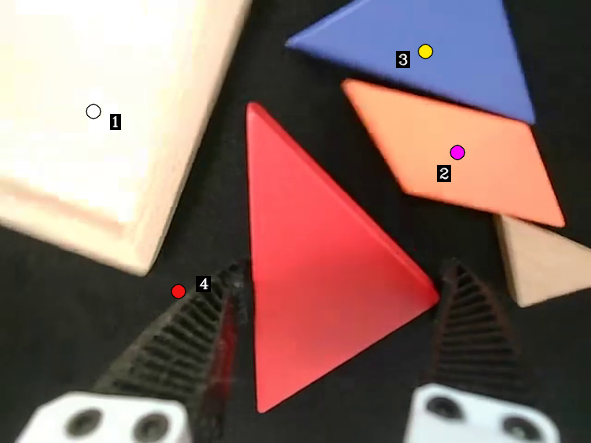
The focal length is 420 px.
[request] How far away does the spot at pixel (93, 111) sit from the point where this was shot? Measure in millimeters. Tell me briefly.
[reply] Depth: 117 millimetres.
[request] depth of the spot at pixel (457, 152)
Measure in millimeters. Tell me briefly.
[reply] 115 millimetres.
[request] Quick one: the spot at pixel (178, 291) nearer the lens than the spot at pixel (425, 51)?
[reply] No
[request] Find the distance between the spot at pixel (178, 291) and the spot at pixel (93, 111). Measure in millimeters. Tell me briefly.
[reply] Around 63 millimetres, point to point.
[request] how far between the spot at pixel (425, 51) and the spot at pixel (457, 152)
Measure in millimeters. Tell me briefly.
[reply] I'd say 28 millimetres.
